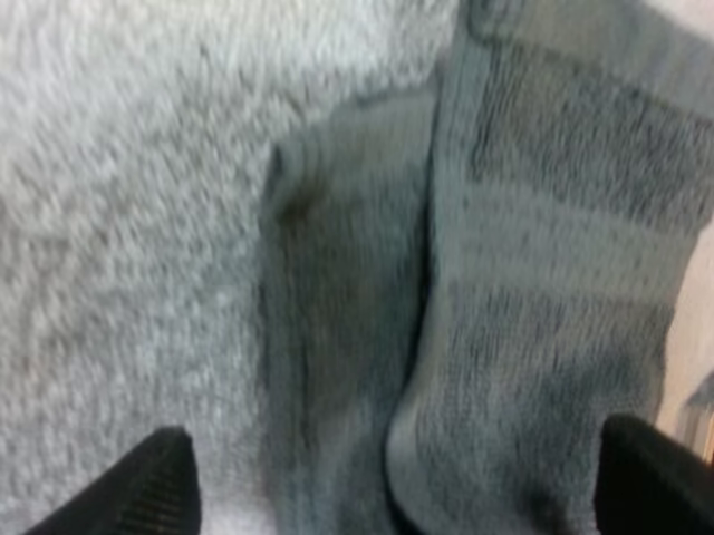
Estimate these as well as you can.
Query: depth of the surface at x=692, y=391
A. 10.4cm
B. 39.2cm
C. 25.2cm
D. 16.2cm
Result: B. 39.2cm
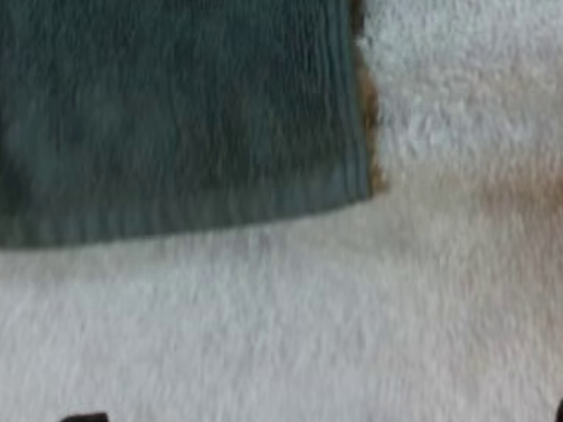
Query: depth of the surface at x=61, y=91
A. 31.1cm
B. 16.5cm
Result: A. 31.1cm
